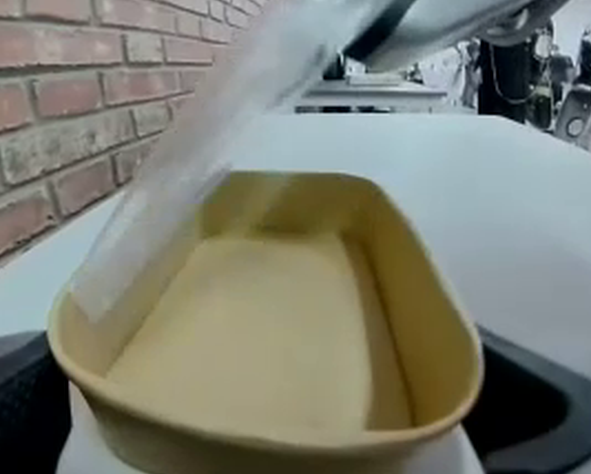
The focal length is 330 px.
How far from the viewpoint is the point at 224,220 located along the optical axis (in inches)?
8.86

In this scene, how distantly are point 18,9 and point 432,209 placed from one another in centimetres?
46.4

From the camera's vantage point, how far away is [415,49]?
79 millimetres

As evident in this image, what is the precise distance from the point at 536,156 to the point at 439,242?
34.6 cm

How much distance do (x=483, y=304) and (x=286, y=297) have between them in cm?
10.2

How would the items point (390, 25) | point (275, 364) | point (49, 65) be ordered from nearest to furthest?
1. point (390, 25)
2. point (275, 364)
3. point (49, 65)

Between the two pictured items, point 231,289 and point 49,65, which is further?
point 49,65

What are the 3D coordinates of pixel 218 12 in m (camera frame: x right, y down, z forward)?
(-0.204, -0.599, 0.750)

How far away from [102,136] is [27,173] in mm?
139

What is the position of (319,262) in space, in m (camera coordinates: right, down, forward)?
(0.014, 0.015, 0.194)

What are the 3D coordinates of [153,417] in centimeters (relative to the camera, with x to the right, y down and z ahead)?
(-3.1, 4.2, 7.0)

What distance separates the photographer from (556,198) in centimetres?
28.9

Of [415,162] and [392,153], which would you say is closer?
[415,162]

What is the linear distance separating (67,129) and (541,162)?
0.621m

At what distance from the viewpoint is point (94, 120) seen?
39.0cm

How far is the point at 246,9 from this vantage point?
38.95 inches

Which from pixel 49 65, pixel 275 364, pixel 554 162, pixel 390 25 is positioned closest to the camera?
pixel 390 25

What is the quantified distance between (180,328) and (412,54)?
0.140m

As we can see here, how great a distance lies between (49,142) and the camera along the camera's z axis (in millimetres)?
320

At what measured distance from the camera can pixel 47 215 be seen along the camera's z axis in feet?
1.097

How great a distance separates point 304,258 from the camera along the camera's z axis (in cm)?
19.8

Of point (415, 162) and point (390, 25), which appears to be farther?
point (415, 162)

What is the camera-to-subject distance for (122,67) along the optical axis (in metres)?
0.430
